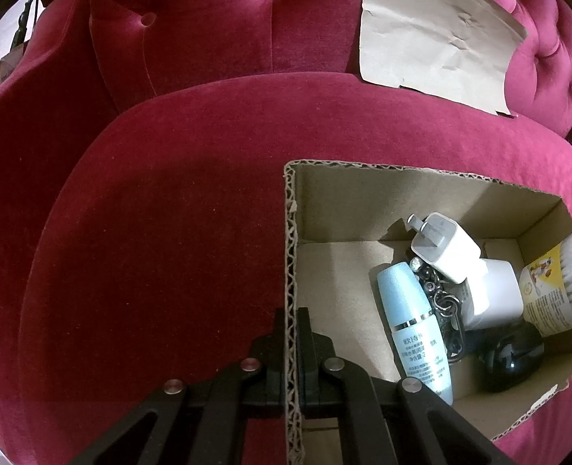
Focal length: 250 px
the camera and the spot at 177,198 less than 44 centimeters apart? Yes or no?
Yes
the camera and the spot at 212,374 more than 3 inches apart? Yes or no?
Yes
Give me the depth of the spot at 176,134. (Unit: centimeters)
22.7 centimeters
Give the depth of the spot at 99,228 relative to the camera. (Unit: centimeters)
17.2 centimeters
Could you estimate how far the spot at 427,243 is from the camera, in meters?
0.116 meters
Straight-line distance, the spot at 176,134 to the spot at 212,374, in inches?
8.9 inches
